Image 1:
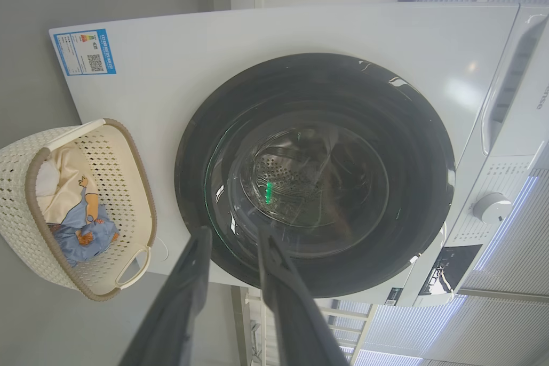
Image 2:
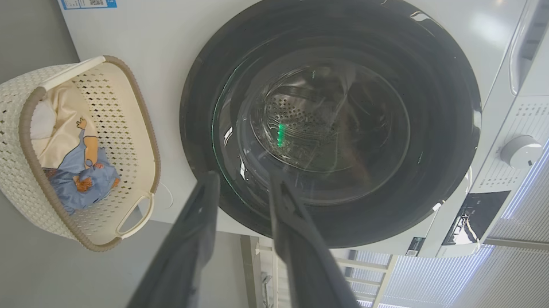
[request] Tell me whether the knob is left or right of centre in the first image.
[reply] right
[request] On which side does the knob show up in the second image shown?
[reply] right
